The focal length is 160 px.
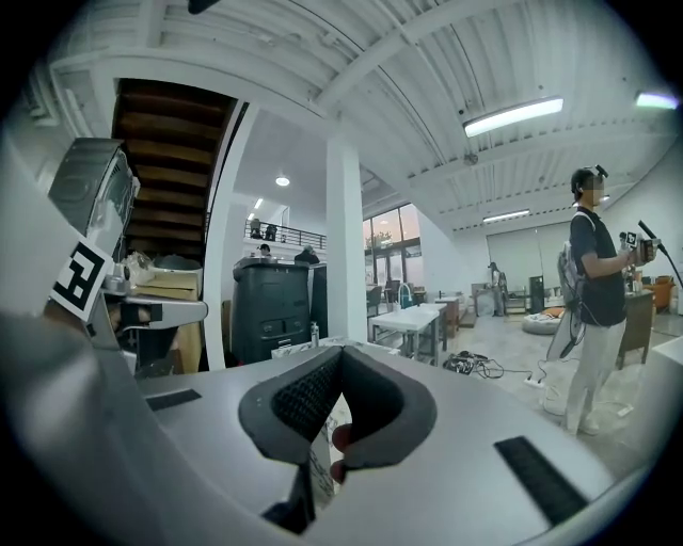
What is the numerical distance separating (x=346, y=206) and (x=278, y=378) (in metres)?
1.282

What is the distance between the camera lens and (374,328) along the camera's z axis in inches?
59.15

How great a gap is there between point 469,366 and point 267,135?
4522 mm

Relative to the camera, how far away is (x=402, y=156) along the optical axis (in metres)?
2.030

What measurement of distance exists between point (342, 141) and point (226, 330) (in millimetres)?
2275

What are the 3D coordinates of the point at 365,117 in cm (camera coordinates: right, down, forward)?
(25.3, -167.7, 143.6)

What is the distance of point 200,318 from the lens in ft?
0.541

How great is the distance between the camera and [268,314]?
3.397 ft

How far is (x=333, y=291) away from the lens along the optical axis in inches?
49.23

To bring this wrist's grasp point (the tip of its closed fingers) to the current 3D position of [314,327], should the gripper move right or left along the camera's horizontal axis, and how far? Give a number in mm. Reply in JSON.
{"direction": "left", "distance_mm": 147}

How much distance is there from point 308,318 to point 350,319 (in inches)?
14.20

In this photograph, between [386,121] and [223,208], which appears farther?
[386,121]

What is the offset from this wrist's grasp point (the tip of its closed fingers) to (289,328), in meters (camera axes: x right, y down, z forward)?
(-0.387, 0.411, 1.014)

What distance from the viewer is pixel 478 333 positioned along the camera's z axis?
8.815 ft

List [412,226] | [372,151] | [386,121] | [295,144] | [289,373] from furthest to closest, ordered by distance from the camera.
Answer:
[412,226]
[295,144]
[372,151]
[386,121]
[289,373]

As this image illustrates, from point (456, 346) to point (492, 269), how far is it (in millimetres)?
3386

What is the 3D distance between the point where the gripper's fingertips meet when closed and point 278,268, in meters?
1.132

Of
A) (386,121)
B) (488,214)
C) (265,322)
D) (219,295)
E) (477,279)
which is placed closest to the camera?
(219,295)

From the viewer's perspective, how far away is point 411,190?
263.5cm

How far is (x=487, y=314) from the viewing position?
375.2 cm

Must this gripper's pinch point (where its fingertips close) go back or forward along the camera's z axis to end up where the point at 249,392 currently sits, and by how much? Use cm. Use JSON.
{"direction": "back", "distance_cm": 5.5}

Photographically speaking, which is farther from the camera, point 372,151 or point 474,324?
point 474,324

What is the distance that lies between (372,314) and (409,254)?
11.624ft

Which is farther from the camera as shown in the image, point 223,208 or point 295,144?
point 295,144

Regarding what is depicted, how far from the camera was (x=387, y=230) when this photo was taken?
6.841 metres

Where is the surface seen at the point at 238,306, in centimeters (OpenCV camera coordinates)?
(-75.0, 29.0, 102.8)

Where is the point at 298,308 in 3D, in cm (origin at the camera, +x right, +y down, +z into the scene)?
(-34.6, 32.8, 120.5)
